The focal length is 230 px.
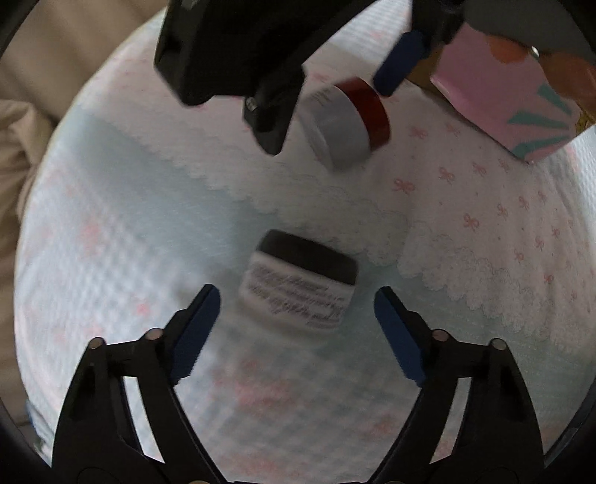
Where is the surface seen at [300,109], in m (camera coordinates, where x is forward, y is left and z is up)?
(0.099, -0.002, 0.055)

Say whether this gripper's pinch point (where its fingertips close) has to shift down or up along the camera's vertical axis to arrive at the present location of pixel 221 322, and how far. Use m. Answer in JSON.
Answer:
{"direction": "down", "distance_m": 0.023}

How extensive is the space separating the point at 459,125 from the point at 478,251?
3.63 inches

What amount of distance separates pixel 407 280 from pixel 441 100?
14.0 centimetres

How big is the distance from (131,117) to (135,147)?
0.156 ft

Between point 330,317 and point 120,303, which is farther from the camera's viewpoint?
point 120,303

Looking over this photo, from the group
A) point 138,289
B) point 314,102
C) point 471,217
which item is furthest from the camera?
point 138,289

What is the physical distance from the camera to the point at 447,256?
0.11 metres

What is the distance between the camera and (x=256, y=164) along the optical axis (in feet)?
0.45

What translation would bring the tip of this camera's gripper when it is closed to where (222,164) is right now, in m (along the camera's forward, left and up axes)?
(0.010, 0.048, 0.074)

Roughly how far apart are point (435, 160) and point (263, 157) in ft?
0.36

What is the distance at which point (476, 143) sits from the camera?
121mm

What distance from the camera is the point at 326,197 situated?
12.9 centimetres

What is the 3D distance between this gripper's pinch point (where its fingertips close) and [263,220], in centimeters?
4.2

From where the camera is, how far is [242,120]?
0.475 ft

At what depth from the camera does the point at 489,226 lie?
110 millimetres

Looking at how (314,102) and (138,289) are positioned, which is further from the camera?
(138,289)

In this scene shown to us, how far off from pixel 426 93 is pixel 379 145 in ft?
0.32

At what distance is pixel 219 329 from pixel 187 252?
5.2cm

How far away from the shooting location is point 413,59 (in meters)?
0.08

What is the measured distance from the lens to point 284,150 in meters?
0.14

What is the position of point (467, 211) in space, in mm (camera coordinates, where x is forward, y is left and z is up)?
(114, -108, 9)

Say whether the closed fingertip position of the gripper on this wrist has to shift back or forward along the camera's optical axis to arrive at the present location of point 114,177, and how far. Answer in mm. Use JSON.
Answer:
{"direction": "forward", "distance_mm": 24}

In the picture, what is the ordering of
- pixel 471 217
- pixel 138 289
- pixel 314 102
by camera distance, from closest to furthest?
pixel 314 102 → pixel 471 217 → pixel 138 289

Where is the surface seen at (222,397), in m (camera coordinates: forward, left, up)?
(0.113, 0.049, -0.113)

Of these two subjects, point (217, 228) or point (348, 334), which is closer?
point (348, 334)

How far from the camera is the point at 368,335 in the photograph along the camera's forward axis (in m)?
0.11
